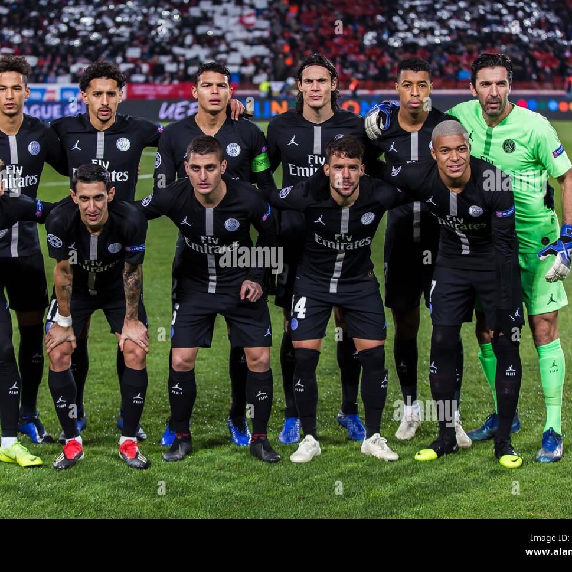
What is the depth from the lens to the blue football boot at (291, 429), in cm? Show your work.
Opposite edges: (289, 417), (289, 444)
Physical span across the view ≈ 19.5 cm
Span in the image = 444 - 417 = 27 px
Focal length ≈ 810 px
Depth = focal length × physical span / span in the image = 810 × 19.5 / 27 = 585.0 cm
